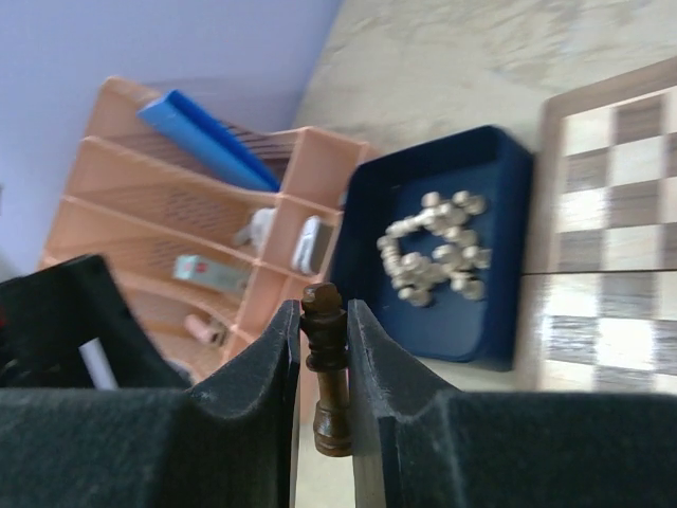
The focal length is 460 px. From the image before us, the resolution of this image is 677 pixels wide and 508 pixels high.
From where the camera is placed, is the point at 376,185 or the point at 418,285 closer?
the point at 418,285

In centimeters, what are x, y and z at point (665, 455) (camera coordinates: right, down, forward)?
(2.2, 1.4, 3.1)

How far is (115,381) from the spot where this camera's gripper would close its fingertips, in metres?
0.166

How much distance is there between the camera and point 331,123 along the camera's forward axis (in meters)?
0.661

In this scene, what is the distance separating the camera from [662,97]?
0.970 ft

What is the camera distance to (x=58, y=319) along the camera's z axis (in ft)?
0.819

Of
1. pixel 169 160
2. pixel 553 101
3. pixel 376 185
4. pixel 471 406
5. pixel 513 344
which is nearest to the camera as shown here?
pixel 471 406

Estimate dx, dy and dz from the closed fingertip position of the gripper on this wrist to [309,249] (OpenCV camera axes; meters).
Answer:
(-0.028, -0.023, 0.363)

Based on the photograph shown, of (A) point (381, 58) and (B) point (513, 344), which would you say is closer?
(B) point (513, 344)

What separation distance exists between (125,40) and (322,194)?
0.363 meters

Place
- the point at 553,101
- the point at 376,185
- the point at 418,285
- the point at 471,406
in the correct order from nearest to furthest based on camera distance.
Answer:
1. the point at 471,406
2. the point at 553,101
3. the point at 418,285
4. the point at 376,185

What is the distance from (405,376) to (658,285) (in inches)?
9.88

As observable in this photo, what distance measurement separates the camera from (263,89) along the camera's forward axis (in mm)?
747

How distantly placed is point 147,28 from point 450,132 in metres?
0.460

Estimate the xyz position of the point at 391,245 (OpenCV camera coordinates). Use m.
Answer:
(0.054, -0.009, 0.470)

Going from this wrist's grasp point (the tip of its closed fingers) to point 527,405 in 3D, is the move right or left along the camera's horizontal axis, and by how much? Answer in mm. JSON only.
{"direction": "right", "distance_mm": 18}

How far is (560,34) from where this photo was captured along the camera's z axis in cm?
40.2

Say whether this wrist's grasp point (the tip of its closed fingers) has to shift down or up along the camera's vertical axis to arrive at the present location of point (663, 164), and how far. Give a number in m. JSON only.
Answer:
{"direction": "up", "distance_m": 0.072}

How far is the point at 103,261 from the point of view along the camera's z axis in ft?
0.903

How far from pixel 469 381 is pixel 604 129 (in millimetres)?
211

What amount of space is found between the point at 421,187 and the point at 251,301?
227 mm

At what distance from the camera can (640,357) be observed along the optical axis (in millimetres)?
263

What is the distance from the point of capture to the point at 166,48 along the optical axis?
0.658 meters

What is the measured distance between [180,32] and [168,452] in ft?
2.448

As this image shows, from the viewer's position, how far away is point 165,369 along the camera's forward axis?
25.2cm

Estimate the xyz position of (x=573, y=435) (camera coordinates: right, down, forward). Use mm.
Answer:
(16, 13, 32)

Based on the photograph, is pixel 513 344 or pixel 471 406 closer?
pixel 471 406
